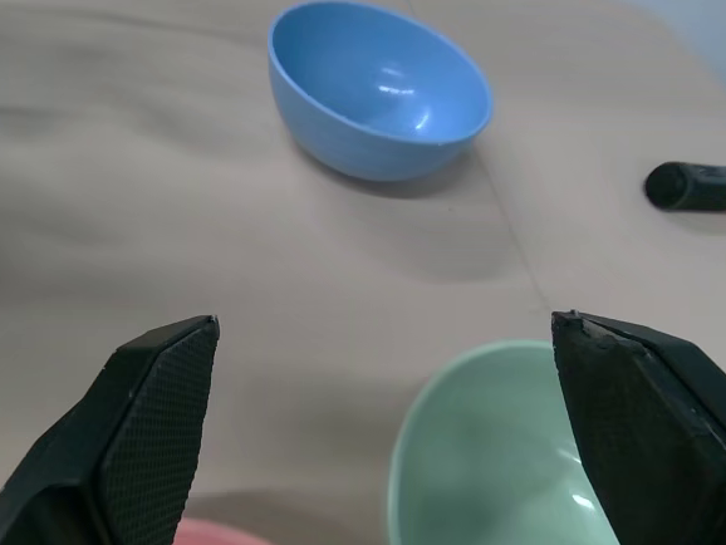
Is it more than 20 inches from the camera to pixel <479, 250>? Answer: No
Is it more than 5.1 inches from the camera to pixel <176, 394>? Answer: No
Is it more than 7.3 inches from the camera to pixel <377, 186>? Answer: Yes
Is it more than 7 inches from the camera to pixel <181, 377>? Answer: No
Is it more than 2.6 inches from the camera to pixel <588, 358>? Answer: Yes
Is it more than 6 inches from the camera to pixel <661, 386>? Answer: No
